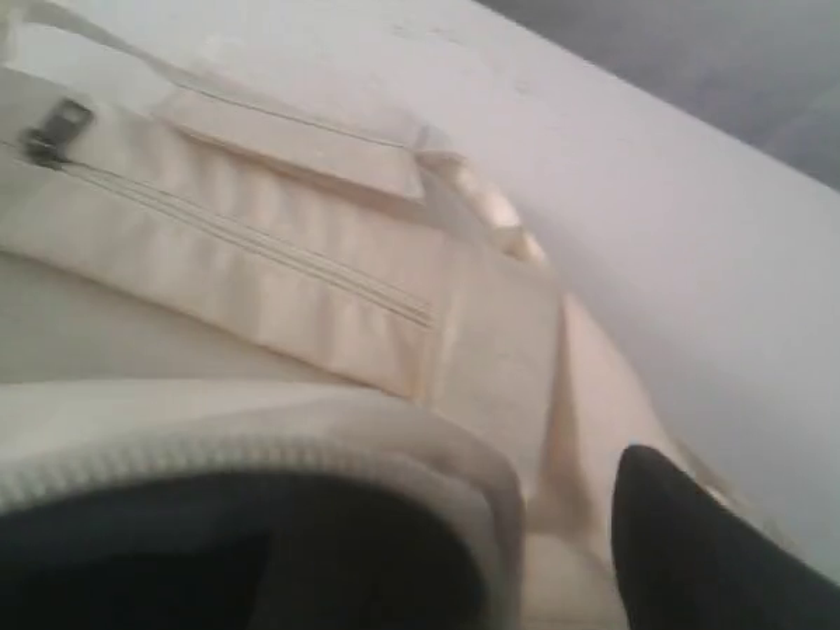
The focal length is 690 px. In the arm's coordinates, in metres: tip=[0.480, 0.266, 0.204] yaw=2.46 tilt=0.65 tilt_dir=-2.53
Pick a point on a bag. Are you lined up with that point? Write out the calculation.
Bag: at (366, 368)
Where the gripper would land, going straight down: (345, 492)
Gap right in the picture ~ -0.001 m
Gap up in the picture ~ 0.042 m
Picture right, in the arm's axes = (cos(yaw), sin(yaw)) = (cos(2.46), sin(2.46)) = (-0.777, 0.630)
Picture up, in the arm's axes = (-sin(yaw), cos(yaw)) = (-0.630, -0.777)
Move = gap right * picture right + gap up * picture up = -0.001 * (-0.777, 0.630) + 0.042 * (-0.630, -0.777) = (-0.026, -0.033) m
Target = tip + move = (0.480, 0.266) + (-0.026, -0.033) = (0.454, 0.233) m
Length of the move = sqrt((-0.026)**2 + (-0.033)**2) = 0.042 m
Lined up (within 0.02 m)? 0.042 >= 0.02, so no
